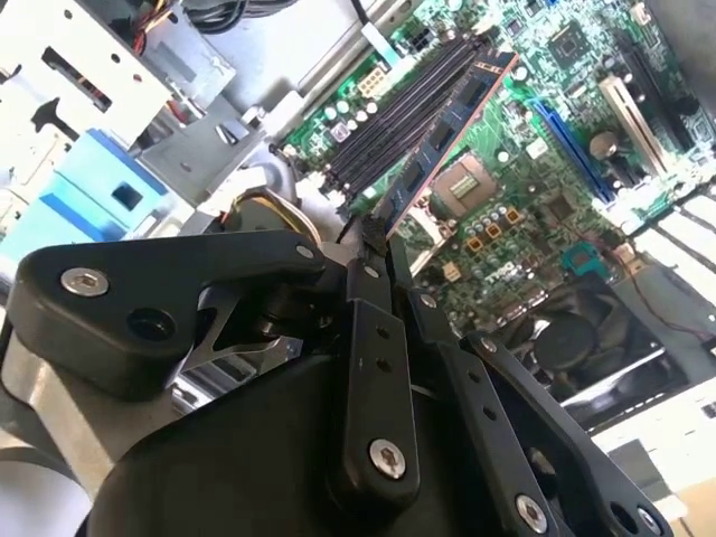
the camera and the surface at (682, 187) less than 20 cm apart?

No

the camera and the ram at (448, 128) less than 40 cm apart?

Yes

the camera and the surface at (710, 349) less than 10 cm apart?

No

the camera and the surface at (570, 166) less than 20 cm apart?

No

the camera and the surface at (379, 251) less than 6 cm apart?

No

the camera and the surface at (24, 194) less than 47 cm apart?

Yes

